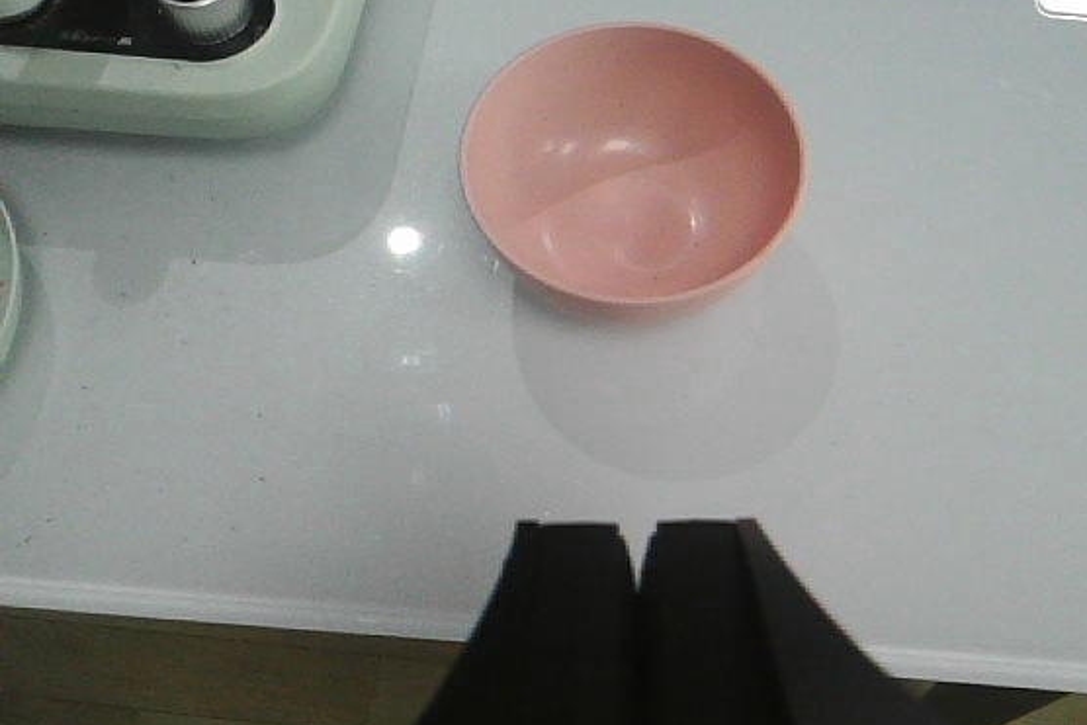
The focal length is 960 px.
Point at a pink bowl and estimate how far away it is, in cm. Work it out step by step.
Location: (632, 157)
Opposite edges: (462, 165), (802, 165)
Apparent span = 802 - 462 = 340 px
Real span ≈ 13.5 cm
Depth = focal length × real span / apparent span = 960 × 13.5 / 340 = 38.1 cm
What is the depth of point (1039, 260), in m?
0.427
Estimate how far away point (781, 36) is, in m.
0.486
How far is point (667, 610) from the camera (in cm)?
9.6
